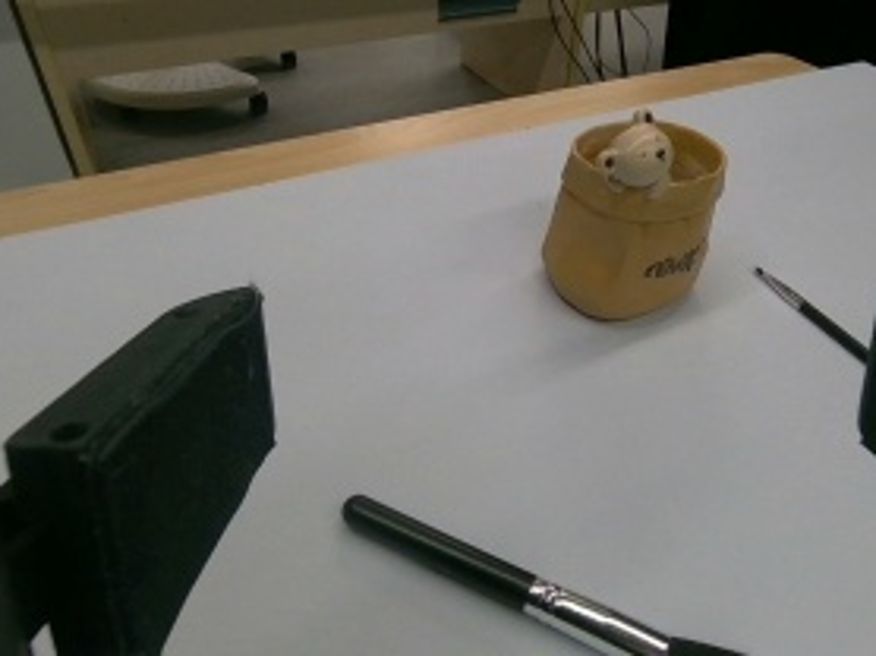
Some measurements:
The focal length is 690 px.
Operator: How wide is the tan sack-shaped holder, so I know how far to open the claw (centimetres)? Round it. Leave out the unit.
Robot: 8
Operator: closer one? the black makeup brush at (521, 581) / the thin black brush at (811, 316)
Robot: black makeup brush
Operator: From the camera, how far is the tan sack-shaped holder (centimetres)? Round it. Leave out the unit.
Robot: 31
